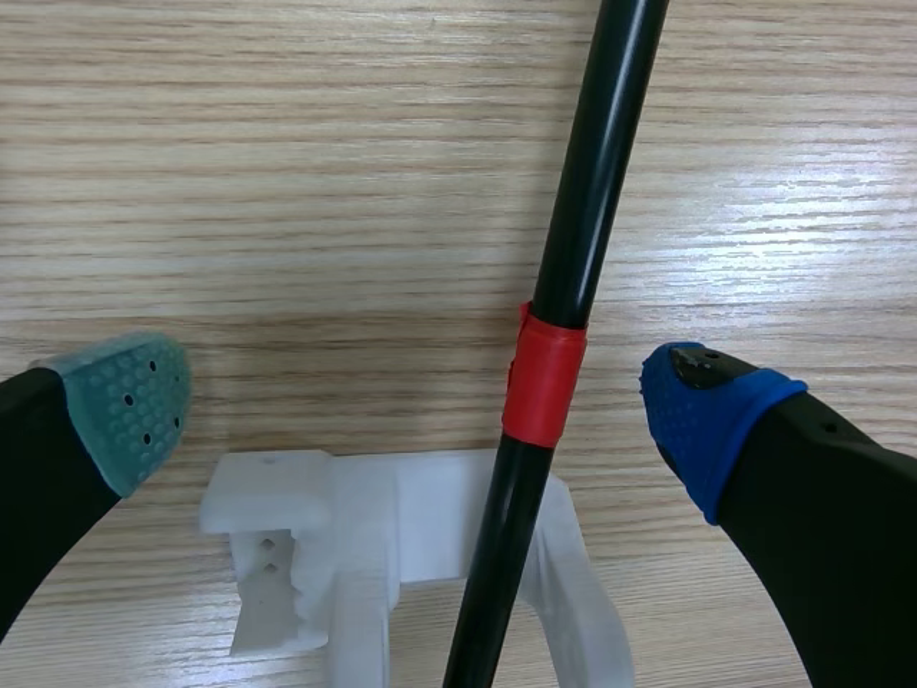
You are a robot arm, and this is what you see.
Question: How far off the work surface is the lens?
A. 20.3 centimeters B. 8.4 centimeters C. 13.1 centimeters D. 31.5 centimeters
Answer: C

